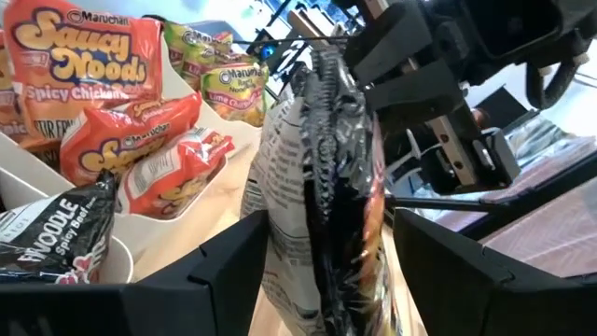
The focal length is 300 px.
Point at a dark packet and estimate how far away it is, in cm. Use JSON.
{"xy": [340, 134], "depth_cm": 8.9}
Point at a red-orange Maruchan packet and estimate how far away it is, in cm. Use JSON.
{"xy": [86, 54], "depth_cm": 23.7}
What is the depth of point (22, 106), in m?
0.216
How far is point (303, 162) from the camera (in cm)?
8.9
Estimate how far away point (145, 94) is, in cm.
29.0
